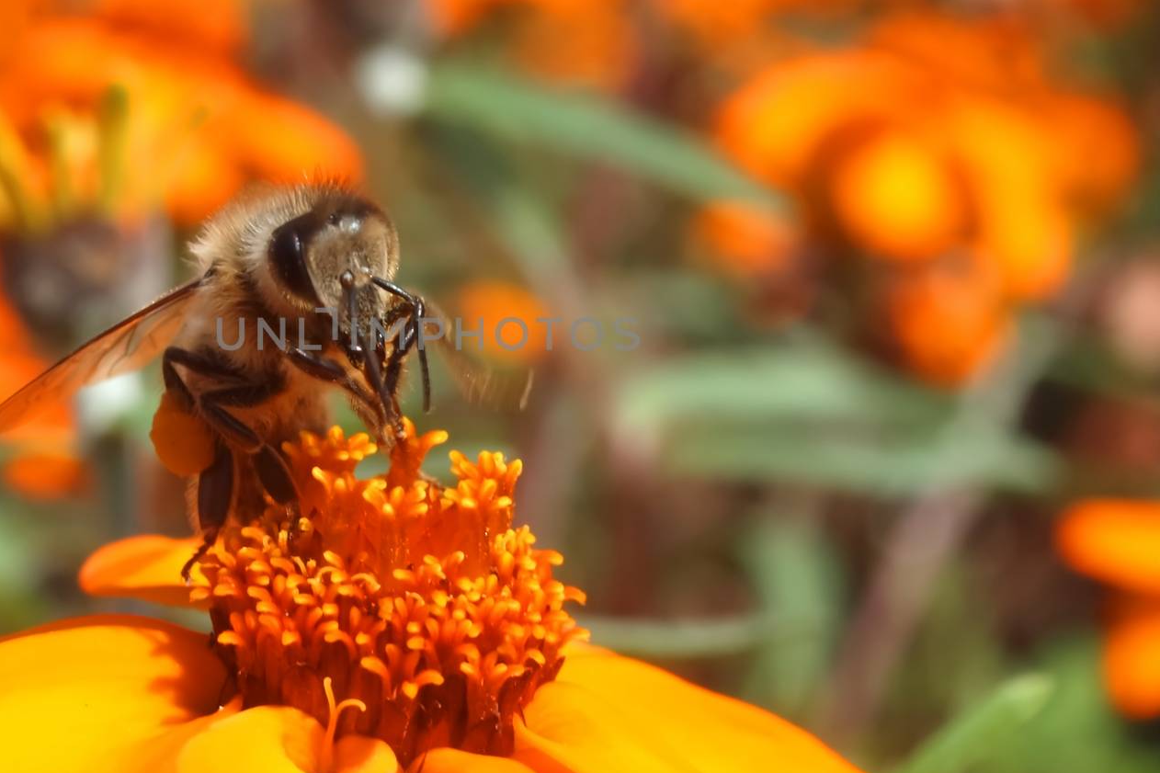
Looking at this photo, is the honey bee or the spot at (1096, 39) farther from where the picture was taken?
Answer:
spot at (1096, 39)
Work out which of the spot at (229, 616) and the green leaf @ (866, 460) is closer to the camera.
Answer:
spot at (229, 616)
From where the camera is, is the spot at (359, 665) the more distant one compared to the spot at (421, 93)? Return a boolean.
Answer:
false
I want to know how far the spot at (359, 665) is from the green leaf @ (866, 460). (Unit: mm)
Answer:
56
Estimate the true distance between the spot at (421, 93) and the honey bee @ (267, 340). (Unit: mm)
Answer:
40
